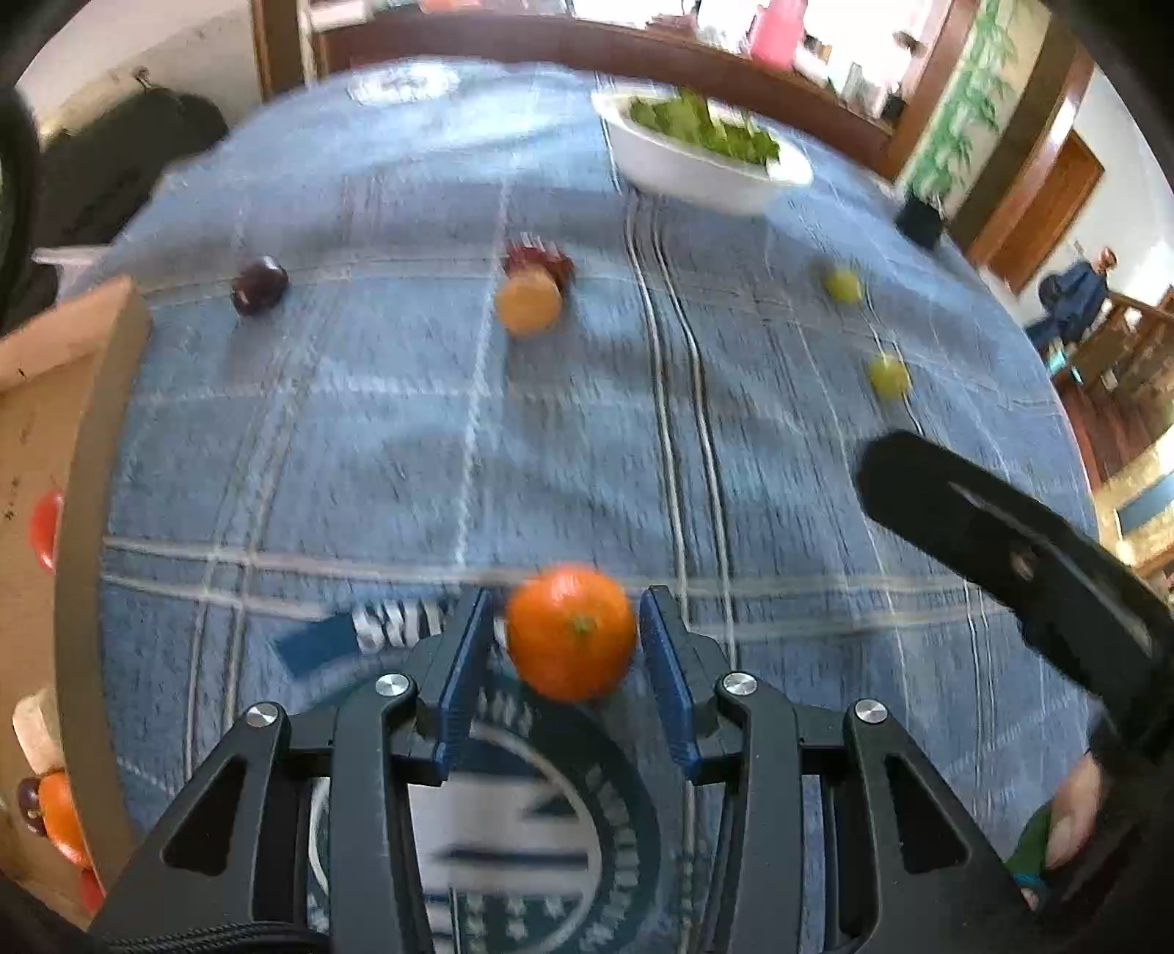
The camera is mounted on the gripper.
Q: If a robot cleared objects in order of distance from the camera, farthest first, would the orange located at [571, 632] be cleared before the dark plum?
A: no
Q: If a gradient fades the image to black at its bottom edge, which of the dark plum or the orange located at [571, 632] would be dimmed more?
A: the orange
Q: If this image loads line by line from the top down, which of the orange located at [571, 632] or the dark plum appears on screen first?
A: the dark plum
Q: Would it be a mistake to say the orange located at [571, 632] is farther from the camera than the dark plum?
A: yes
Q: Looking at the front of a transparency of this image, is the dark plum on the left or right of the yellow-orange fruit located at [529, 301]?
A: left
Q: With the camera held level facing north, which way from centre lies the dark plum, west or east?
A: west
